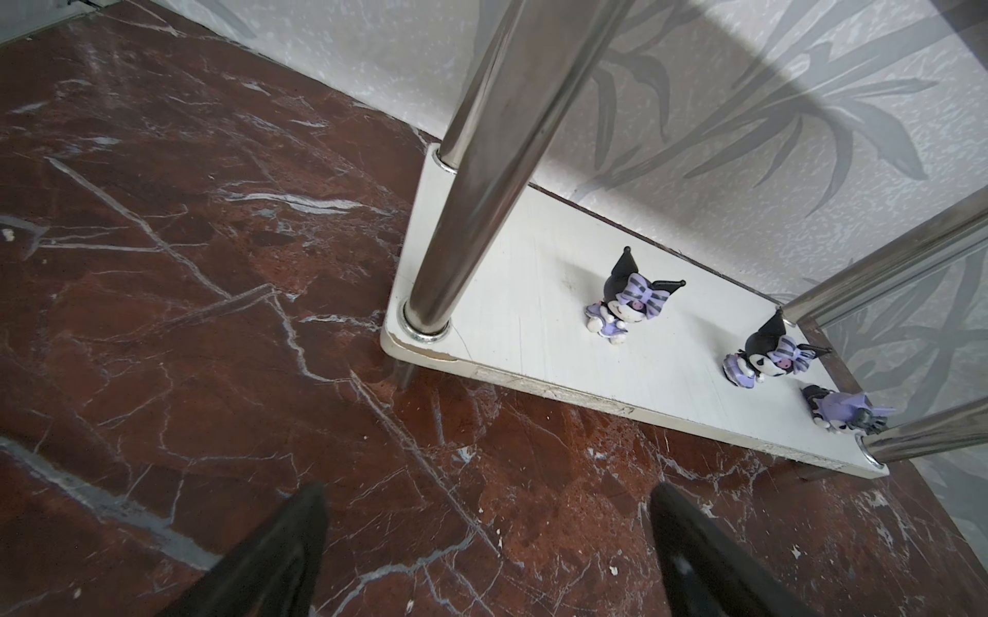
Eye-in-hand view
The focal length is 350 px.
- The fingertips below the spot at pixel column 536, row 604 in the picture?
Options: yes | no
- no
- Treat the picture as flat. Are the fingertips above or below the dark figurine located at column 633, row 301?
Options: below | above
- below
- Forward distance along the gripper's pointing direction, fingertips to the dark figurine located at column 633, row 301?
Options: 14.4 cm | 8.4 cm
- 14.4 cm
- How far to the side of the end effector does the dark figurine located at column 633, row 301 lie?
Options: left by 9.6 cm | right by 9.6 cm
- right by 9.6 cm
